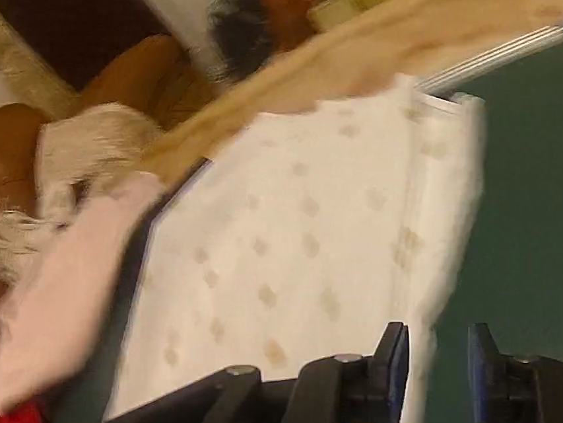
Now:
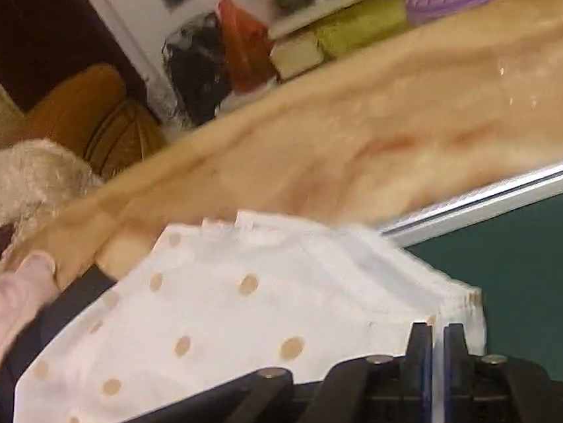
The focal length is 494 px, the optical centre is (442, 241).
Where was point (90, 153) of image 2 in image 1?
[155, 112]
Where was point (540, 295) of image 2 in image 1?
[496, 107]
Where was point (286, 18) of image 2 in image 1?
out of view
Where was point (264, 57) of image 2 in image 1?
[304, 17]
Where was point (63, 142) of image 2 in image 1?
[130, 103]
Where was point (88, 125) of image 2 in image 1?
[150, 89]
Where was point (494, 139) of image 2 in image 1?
[480, 40]
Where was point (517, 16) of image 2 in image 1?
out of view
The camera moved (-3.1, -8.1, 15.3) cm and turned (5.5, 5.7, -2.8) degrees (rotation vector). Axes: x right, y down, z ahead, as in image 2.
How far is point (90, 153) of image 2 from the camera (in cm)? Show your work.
In image 1: (155, 112)
Lens distortion: too large to triangulate
Estimated depth ≈ 108.7 cm
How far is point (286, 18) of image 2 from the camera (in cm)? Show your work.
In image 1: out of view, so can't triangulate
Estimated depth ≈ 158.8 cm
